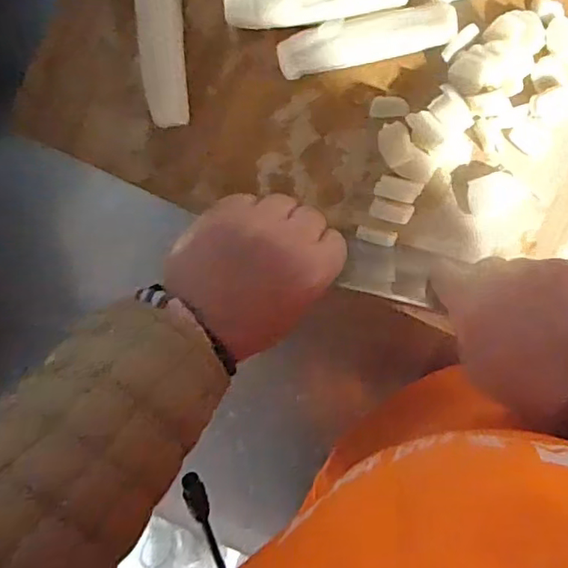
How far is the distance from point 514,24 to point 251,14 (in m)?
0.189

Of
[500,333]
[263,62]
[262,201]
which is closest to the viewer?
[500,333]

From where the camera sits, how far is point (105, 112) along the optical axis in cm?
45.6

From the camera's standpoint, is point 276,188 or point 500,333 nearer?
point 500,333

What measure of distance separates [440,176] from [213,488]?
1.030 feet

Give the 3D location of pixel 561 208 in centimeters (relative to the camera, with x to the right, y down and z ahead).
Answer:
(21.2, -5.7, 40.2)

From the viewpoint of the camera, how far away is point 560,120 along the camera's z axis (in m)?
0.382

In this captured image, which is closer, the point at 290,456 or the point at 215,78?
the point at 215,78

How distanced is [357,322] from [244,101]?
210 mm

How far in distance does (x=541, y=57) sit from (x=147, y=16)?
0.288 m

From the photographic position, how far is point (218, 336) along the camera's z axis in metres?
0.324

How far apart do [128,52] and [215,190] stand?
0.122m

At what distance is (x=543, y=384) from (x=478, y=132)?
0.660 ft

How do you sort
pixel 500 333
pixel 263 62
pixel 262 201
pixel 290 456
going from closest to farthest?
pixel 500 333 < pixel 262 201 < pixel 263 62 < pixel 290 456

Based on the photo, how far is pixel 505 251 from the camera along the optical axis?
41.6 cm

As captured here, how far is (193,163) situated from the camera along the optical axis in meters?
0.445

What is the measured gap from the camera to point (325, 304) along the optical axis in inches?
19.58

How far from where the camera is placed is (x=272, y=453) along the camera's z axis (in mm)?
521

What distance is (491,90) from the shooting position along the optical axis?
0.381 m

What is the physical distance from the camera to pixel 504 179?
403mm

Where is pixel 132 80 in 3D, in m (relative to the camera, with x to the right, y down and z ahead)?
(-0.114, -0.157, 0.439)

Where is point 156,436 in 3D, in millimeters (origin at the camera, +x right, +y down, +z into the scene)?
(-59, 72, 307)

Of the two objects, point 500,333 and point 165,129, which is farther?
point 165,129
